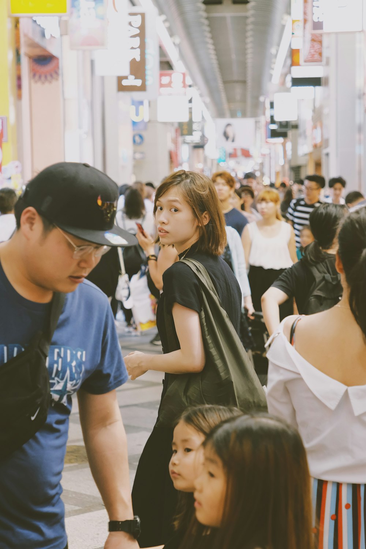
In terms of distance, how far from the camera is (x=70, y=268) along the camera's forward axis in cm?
176

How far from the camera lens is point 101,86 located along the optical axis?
59.5ft

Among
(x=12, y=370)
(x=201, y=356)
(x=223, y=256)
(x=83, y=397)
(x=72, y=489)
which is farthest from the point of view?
(x=223, y=256)

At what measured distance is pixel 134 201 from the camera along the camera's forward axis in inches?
342

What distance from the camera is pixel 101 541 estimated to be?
152 inches

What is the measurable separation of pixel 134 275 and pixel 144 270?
18cm

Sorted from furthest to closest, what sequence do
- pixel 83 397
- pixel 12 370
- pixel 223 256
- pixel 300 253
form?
pixel 300 253 > pixel 223 256 > pixel 83 397 > pixel 12 370

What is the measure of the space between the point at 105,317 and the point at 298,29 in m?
16.4

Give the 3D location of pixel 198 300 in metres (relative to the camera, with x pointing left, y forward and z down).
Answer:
(-0.06, 2.75, 0.09)

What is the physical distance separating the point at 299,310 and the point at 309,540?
2560 mm

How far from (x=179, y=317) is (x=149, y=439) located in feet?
1.65

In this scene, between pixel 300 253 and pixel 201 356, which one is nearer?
pixel 201 356

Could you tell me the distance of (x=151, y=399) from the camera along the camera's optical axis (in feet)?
21.7

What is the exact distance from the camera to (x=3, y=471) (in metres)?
1.81

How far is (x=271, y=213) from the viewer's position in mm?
7250

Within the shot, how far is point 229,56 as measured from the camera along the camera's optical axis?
3766 centimetres

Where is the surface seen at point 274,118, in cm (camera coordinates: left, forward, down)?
(-371, 3097, -631)

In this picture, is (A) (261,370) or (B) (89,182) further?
(A) (261,370)

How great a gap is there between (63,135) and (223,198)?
300 inches

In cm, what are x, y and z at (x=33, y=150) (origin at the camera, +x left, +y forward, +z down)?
(262, 1343, -217)

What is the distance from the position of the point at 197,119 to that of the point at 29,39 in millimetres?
28369

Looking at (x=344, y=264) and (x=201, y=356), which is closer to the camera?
(x=344, y=264)

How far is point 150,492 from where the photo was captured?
285cm
